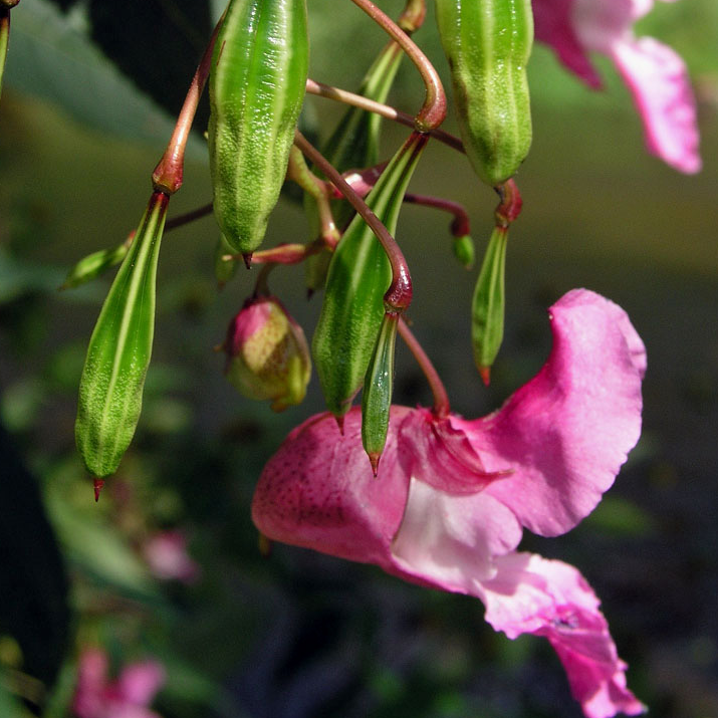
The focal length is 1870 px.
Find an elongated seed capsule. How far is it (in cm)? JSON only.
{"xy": [263, 58], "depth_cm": 10.4}
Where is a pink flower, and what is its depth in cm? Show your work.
Pixel: (483, 493)
Edges: (259, 529), (621, 465)
Span in pixels = √((621 − 259)² + (529 − 465)²) = 368 px
Physical span ≈ 2.5 cm
Depth = focal length × physical span / span in pixels = 1870 × 2.5 / 368 = 12.7 cm
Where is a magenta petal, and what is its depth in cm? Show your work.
Pixel: (567, 417)
Edges: (524, 525), (614, 303)
Span in pixels = √((614 − 524)² + (525 − 303)²) = 240 px
Physical span ≈ 1.6 cm
Depth = focal length × physical span / span in pixels = 1870 × 1.6 / 240 = 12.5 cm
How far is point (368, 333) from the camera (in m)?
0.112
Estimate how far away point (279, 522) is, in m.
0.128
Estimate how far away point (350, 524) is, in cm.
12.7
